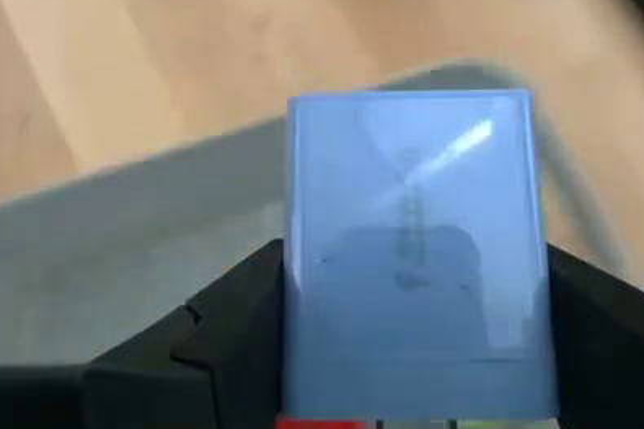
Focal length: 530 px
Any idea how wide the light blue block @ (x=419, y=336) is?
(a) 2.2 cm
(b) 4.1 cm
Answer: b
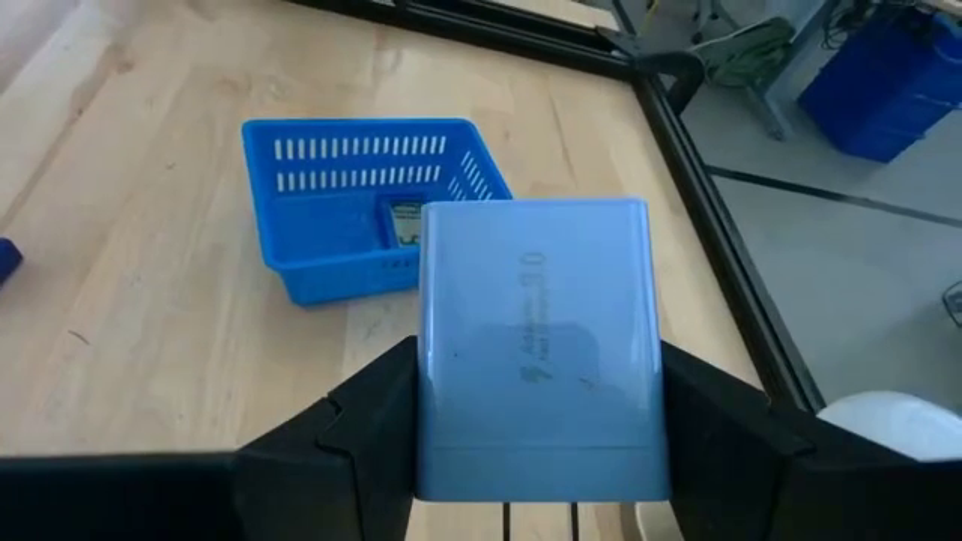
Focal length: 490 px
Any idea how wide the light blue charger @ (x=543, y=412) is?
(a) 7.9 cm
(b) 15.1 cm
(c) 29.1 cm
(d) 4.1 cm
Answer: d
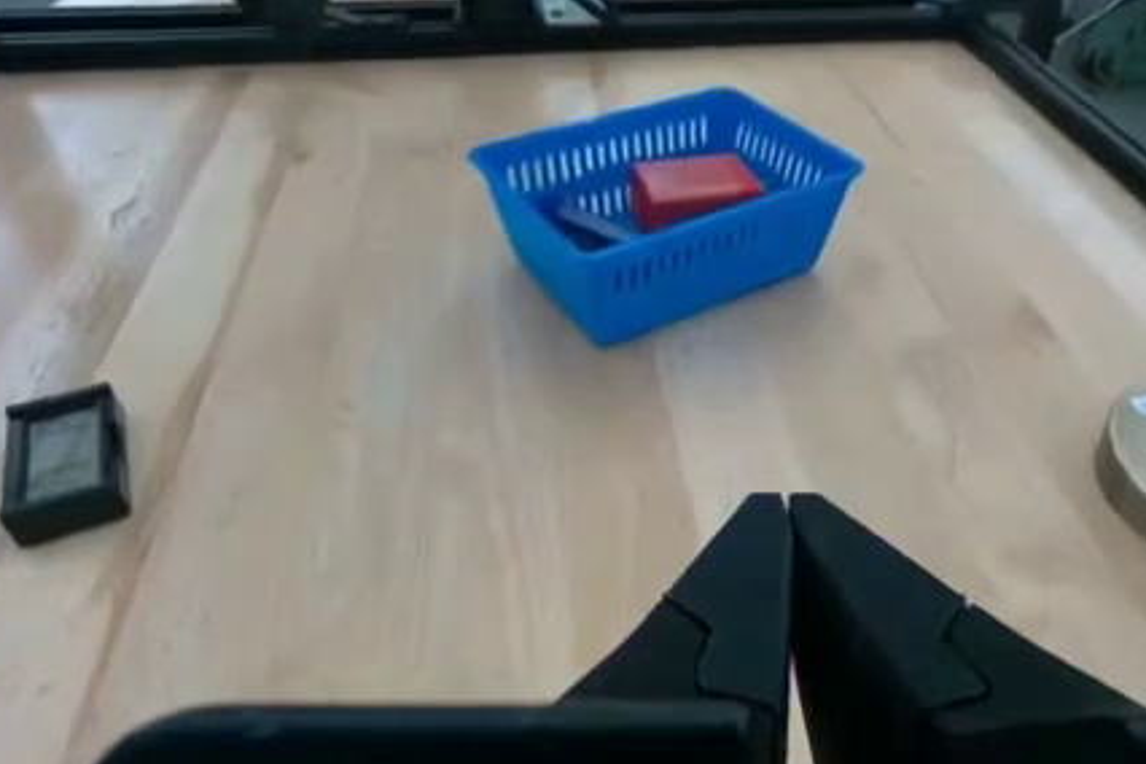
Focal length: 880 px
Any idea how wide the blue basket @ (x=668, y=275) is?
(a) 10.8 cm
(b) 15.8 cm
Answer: b
